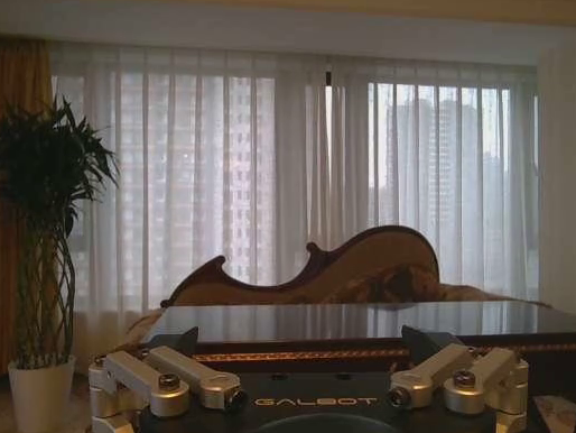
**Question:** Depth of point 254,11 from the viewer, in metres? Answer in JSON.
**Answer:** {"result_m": 2.470}

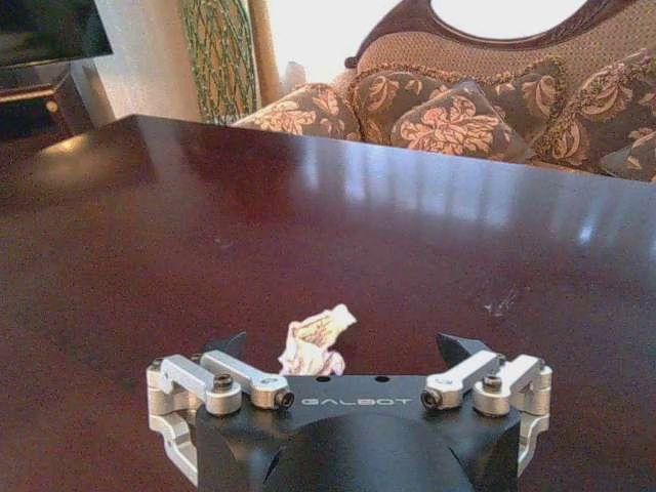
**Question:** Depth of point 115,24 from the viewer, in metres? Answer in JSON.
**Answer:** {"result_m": 2.256}

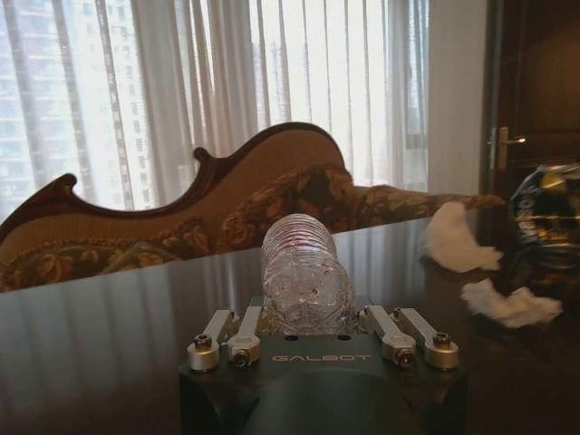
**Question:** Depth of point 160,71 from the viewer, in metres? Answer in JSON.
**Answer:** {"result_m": 2.110}

